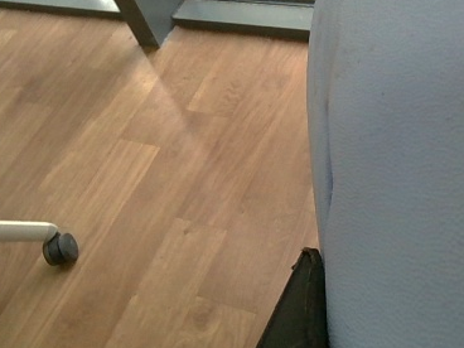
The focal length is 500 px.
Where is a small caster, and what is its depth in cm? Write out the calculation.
Pixel: (61, 250)
Edges: (43, 249), (77, 249)
Span in the image = 77 − 43 = 34 px
Physical span ≈ 5.4 cm
Depth = focal length × physical span ÷ span in the image = 500 × 5.4 ÷ 34 = 79.4 cm
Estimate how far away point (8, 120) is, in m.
1.15
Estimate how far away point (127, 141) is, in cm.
101.7
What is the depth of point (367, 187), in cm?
7.3
